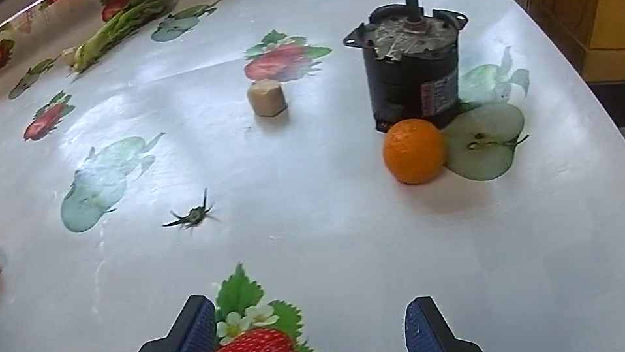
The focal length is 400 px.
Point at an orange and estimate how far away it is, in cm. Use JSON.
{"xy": [413, 151], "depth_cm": 20.2}
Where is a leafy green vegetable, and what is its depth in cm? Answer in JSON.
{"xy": [125, 25], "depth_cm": 44.3}
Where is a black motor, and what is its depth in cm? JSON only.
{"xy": [412, 71], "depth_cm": 20.5}
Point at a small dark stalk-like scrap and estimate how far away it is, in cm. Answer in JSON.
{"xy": [194, 216], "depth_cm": 23.1}
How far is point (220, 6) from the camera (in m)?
0.439
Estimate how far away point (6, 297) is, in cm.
22.2
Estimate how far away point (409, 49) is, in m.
0.204
